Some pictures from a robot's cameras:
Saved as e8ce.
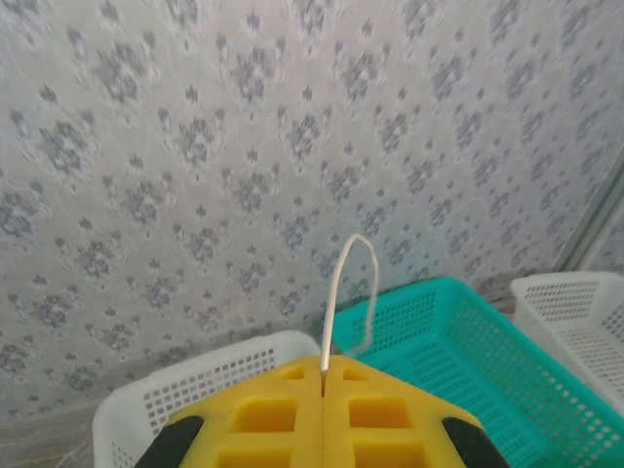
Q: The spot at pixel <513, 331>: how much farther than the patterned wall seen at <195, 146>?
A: About 17.4 cm further away.
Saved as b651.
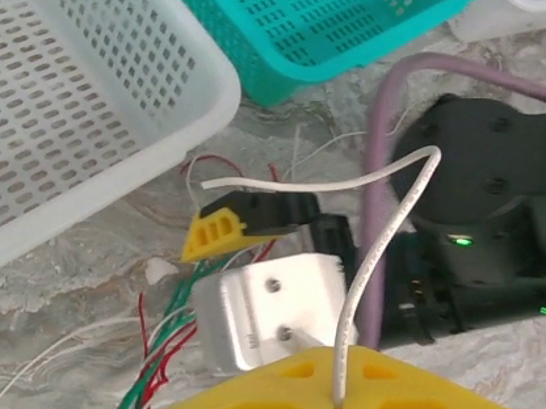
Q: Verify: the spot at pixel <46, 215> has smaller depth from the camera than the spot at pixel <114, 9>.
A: yes
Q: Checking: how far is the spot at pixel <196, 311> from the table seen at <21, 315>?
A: roughly 17.4 cm
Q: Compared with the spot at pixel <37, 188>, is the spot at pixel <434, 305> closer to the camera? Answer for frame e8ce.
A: no
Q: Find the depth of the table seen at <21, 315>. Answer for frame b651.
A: Around 34.3 cm.
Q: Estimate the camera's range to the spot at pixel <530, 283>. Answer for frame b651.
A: Its depth is about 22.2 cm.
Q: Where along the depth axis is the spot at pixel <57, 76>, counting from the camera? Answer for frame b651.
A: 40.1 cm from the camera.
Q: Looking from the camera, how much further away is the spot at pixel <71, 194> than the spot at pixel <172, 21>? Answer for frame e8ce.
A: The spot at pixel <71, 194> sits 4.9 cm further back.
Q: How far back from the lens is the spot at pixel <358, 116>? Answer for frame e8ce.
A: 43.5 cm, roughly.
